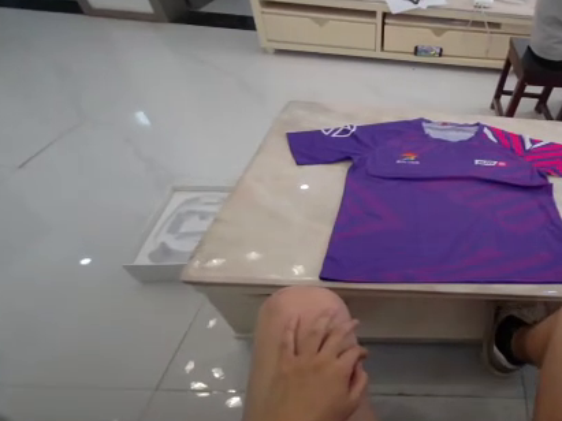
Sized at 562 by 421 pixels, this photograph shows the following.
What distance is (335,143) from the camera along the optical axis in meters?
1.049

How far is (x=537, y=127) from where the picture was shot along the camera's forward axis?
3.371 feet

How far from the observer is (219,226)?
89.0 centimetres

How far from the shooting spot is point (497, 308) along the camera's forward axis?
0.891 metres

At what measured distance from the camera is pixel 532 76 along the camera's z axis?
140.7 cm

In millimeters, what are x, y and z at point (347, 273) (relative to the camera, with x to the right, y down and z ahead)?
(116, 146, 777)

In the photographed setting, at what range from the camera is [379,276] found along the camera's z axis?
0.764 meters

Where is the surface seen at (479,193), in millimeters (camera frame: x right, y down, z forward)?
(416, -43, 854)

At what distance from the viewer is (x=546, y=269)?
692 mm

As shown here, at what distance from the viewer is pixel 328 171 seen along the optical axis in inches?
38.09

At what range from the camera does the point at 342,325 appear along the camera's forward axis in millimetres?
586

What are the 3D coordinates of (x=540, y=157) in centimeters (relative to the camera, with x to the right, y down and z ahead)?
(62.5, -16.6, 91.9)
